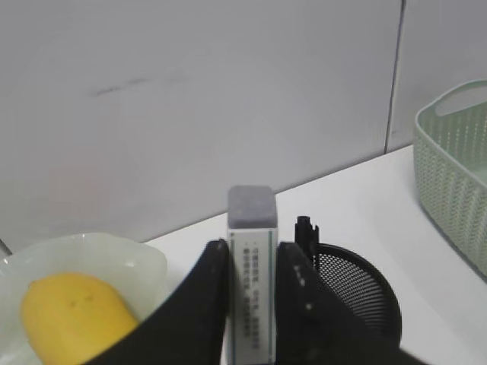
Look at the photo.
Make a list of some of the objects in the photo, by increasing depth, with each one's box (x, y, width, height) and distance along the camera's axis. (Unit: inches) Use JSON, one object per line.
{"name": "black mesh cup", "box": [295, 217, 107, 129], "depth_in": 8.7}
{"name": "yellow fruit", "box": [21, 272, 117, 93], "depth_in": 10.2}
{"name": "translucent white bowl", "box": [0, 233, 168, 132], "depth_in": 11.3}
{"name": "light green plastic basket", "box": [414, 81, 73, 194], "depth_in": 14.6}

